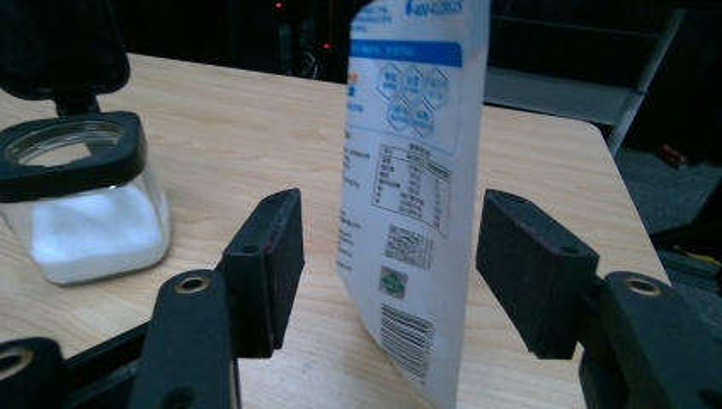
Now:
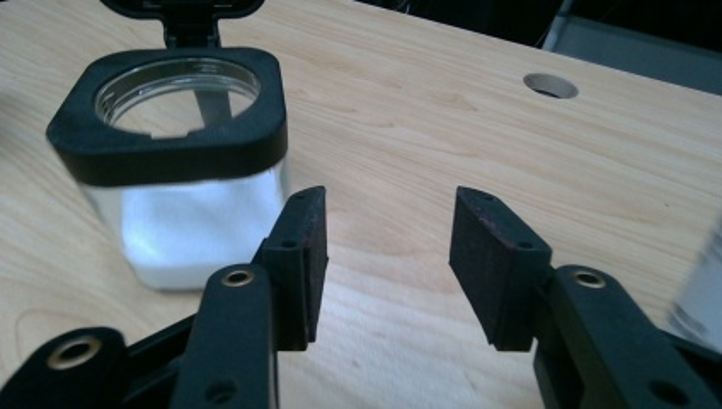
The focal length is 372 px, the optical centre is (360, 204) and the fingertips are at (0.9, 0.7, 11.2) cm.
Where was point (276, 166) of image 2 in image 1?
[136, 178]
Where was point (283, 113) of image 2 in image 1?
[136, 144]
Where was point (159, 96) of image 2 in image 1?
[55, 149]
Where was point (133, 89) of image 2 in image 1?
[34, 145]
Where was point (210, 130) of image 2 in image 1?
[86, 159]
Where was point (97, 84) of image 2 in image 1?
[5, 143]
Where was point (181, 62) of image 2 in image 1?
[69, 125]
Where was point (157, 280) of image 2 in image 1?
[62, 276]
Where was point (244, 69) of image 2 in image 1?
[114, 124]
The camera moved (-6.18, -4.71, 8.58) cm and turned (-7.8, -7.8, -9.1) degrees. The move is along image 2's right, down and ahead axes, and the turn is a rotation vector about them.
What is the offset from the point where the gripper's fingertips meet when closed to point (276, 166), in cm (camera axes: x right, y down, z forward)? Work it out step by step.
In image 1: (136, 178)
Lens distortion: small
Without the rotation = (136, 178) rotated by (7.8, 7.8, 9.1) degrees = (206, 100)
Disparity in x = 206 − 276 = -70 px
Pixels from centre = 206 − 360 = -154 px
Depth = (focal length × move right − pixels from centre × move ahead) ÷ disparity = (372 × (-6.18) − (-154) × 8.58) ÷ (-70) = (-2298.96 − (-1321.32)) ÷ (-70) = -977.64 ÷ (-70) = 14.0 cm
Right of the camera = (x − centre x) × depth ÷ focal length = (276 − 360) × 14.0 ÷ 372 = -3.2 cm
Down from the camera = (y − centre y) × depth ÷ focal length = (166 − 204) × 14.0 ÷ 372 = -1.4 cm
From the fingertips = (right, down, depth) − fingertips = (-3.2, -1.4, 14.0) − (0.9, 0.7, 11.2) = (-4.1, -2.1, 2.8) cm
Would closing now pinch that exact spot? no
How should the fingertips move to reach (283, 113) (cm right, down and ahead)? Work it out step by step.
In image 1: (136, 144)
Lens distortion: small
Without the rotation = (136, 144) rotated by (7.8, 7.8, 9.1) degrees = (209, 66)
Disparity in x = 209 − 283 = -74 px
Pixels from centre = 209 − 360 = -151 px
Depth = (focal length × move right − pixels from centre × move ahead) ÷ disparity = (372 × (-6.18) − (-151) × 8.58) ÷ (-74) = (-2298.96 − (-1295.58)) ÷ (-74) = -1003.38 ÷ (-74) = 13.6 cm
Right of the camera = (x − centre x) × depth ÷ focal length = (283 − 360) × 13.6 ÷ 372 = -2.8 cm
Down from the camera = (y − centre y) × depth ÷ focal length = (113 − 204) × 13.6 ÷ 372 = -3.3 cm
From the fingertips = (right, down, depth) − fingertips = (-2.8, -3.3, 13.6) − (0.9, 0.7, 11.2) = (-3.7, -4.0, 2.4) cm
Would closing now pinch that exact spot? no
